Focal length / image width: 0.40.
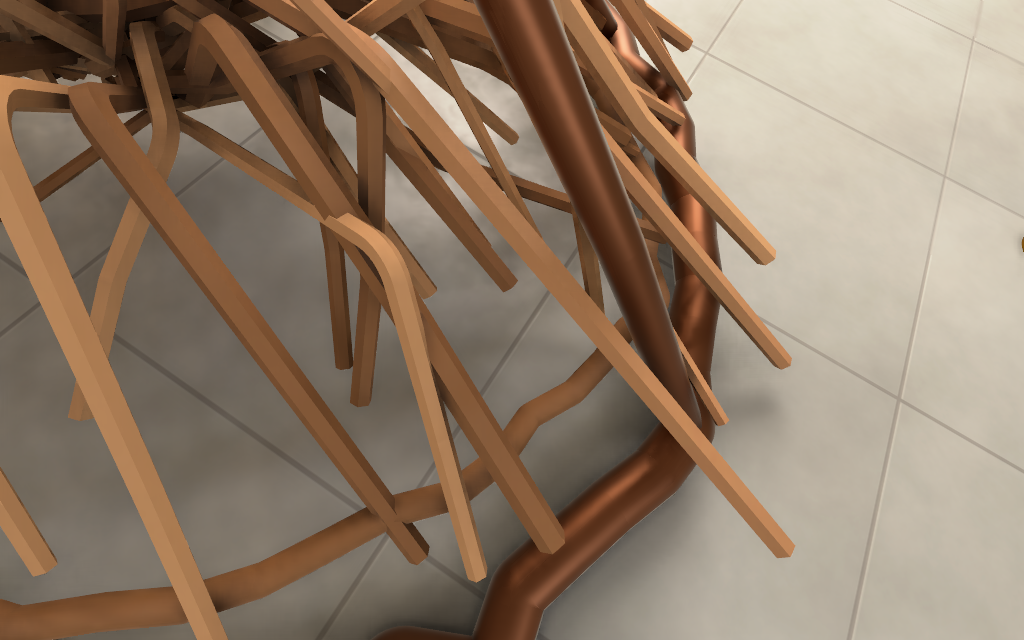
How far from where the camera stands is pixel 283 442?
0.962 ft

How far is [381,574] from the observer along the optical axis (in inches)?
10.68

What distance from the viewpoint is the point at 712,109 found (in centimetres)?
47.6

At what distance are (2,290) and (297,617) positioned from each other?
0.314 metres

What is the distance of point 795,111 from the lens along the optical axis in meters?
0.493

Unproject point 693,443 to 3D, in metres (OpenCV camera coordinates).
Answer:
(0.090, 0.061, 0.213)

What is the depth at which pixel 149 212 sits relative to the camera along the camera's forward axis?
16.6cm

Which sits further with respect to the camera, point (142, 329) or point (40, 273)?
point (142, 329)

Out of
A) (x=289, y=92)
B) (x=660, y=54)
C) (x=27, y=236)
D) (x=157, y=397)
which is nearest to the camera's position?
(x=27, y=236)

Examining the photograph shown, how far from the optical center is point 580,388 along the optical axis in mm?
267

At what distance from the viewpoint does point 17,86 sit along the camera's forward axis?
137 mm

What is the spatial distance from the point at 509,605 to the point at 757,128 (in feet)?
1.692

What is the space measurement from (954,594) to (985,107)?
1.935 feet

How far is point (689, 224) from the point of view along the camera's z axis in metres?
0.343

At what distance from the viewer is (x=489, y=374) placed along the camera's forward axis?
0.330m

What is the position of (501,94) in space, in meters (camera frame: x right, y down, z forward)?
(-0.011, -0.233, 0.444)

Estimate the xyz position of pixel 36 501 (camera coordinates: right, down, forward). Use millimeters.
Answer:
(-291, 111, 263)

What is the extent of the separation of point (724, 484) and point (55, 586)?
0.381m

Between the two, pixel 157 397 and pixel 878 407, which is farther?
pixel 878 407

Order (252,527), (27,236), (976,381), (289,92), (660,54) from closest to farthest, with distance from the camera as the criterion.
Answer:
1. (27,236)
2. (289,92)
3. (252,527)
4. (660,54)
5. (976,381)

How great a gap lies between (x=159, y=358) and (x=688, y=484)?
1.283 feet

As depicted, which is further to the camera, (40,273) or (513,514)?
(513,514)

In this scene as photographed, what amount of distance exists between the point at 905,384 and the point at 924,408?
0.075 ft
